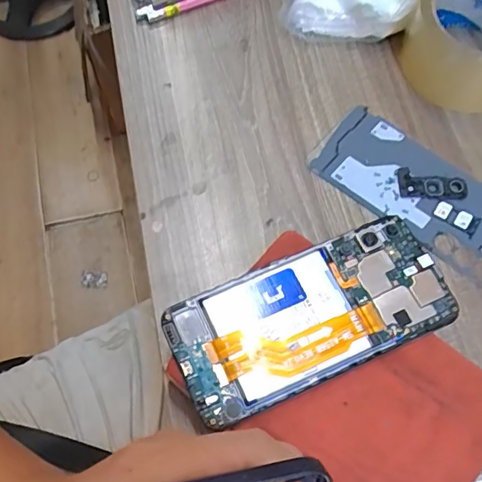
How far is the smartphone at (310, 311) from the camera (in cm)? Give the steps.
Opposite edges: (182, 377), (434, 258)
Real size across the view ≈ 15.6 cm
Size in pixels = √((434 - 182)² + (377 - 258)²) = 279 px
Focal length ≈ 500 px
Depth = focal length × real size / size in pixels = 500 × 15.6 / 279 = 28.0 cm
